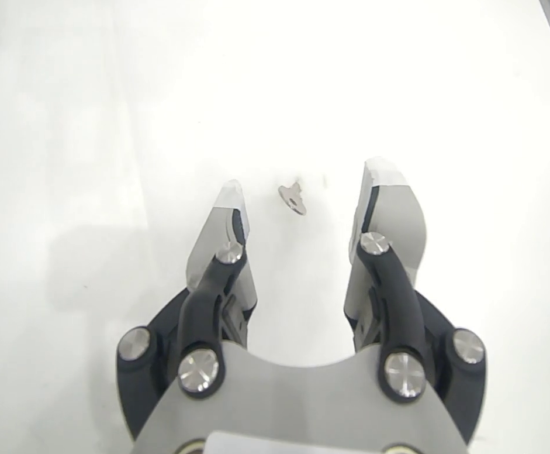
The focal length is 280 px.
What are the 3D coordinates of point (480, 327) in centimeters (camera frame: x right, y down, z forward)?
(15.4, 7.6, 21.0)

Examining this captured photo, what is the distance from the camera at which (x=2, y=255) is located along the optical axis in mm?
129

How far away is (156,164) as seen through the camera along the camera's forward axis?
5.81 inches

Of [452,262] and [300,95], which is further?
[452,262]

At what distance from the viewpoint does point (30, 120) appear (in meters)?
0.131

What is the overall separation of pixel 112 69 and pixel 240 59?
0.073 meters

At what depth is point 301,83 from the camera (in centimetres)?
17.4

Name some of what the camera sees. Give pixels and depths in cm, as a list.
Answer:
- table (90, 33): 13.8 cm

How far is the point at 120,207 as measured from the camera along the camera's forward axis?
0.468ft

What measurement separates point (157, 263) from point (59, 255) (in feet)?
0.146

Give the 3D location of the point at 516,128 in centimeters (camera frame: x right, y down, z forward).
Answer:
(23.0, -9.1, 23.5)

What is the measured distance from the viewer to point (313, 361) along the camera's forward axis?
6.70 inches

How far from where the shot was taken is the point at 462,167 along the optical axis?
0.696ft

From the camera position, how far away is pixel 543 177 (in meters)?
0.244

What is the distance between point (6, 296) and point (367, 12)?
0.287 meters

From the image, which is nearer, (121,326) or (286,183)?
(121,326)

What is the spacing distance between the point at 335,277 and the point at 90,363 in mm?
132

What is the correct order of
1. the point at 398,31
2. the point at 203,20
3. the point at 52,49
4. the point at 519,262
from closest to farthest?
the point at 52,49 < the point at 203,20 < the point at 398,31 < the point at 519,262
